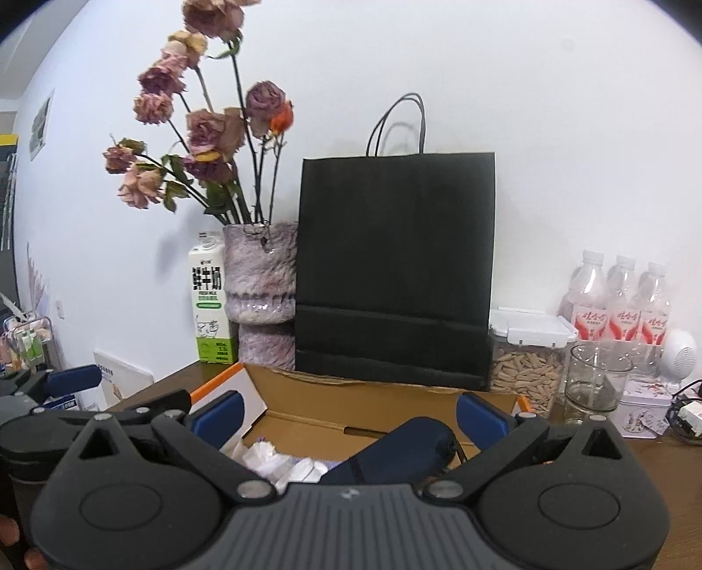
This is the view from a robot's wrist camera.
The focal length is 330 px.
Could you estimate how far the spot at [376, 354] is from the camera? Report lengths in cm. About 42.8 cm
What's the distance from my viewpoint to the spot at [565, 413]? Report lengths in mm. About 339 mm
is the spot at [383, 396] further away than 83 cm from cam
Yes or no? No
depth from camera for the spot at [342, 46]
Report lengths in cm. About 42.9 cm
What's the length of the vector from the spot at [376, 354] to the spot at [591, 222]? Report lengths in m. About 0.381 m
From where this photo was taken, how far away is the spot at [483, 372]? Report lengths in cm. About 37.9 cm
